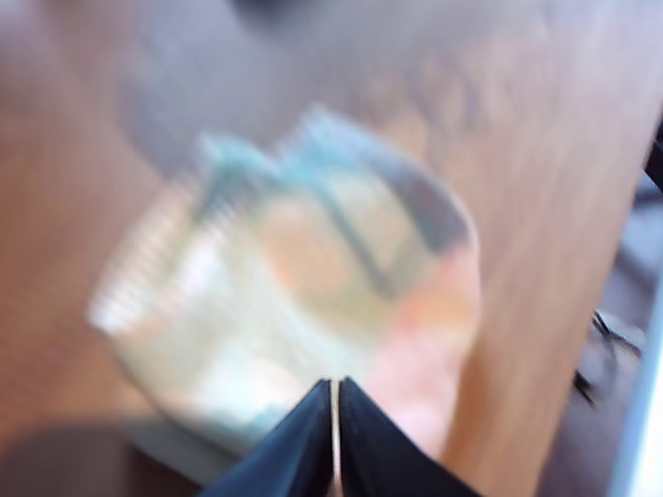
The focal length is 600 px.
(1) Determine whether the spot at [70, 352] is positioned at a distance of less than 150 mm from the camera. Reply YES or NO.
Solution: NO
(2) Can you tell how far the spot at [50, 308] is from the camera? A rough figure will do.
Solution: 234 mm
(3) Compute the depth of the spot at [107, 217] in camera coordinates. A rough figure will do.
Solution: 260 mm
